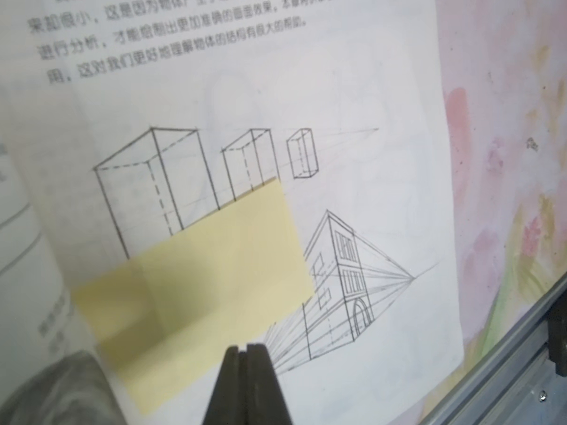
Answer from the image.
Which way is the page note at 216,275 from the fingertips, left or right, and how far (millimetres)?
About 12 mm left.
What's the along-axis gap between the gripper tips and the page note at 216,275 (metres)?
The page note at 216,275 is 0.032 m ahead.
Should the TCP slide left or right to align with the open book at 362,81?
That's right.
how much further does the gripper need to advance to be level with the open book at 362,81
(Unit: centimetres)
7.9 cm or so.
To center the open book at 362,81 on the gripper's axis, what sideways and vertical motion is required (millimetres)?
Go 50 mm right and 64 mm up.
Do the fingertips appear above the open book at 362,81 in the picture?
No.
